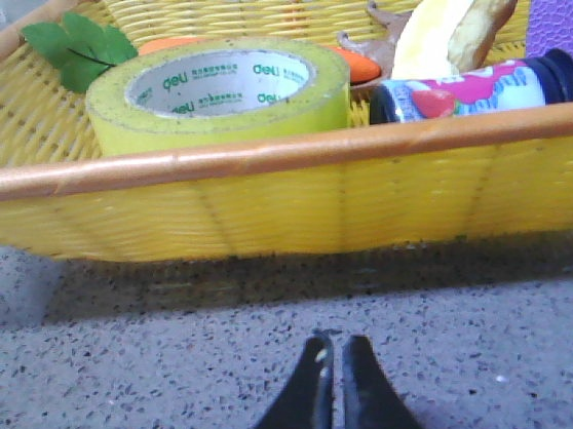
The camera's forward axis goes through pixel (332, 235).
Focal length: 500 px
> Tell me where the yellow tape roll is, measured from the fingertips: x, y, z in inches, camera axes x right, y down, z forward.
(-2.4, -4.2, 5.6)
